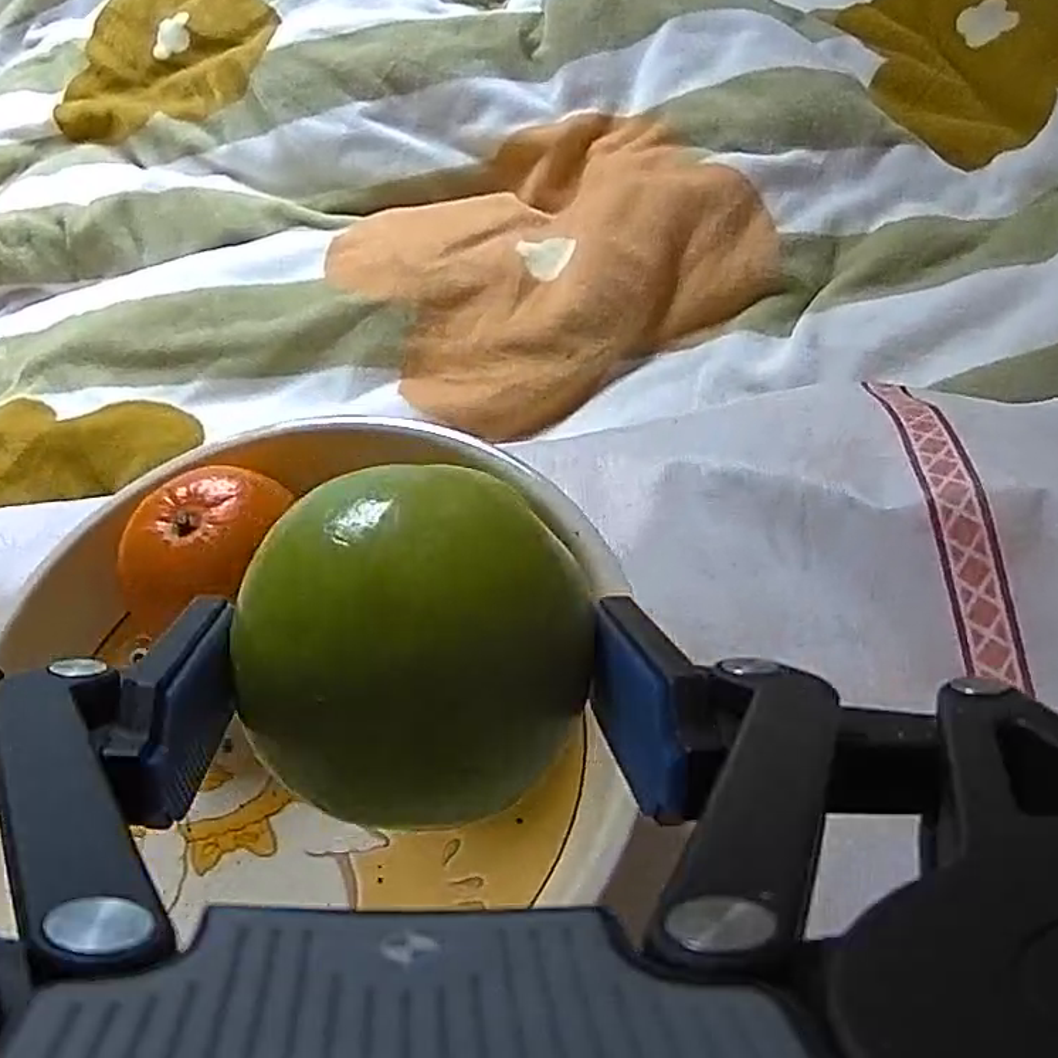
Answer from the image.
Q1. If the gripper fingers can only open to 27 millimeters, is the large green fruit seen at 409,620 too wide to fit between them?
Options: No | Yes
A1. Yes

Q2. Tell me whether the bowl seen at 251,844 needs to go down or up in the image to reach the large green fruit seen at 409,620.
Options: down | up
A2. up

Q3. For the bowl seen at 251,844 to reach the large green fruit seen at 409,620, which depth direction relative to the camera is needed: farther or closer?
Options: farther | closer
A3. closer

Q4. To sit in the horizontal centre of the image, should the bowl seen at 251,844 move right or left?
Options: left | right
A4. right

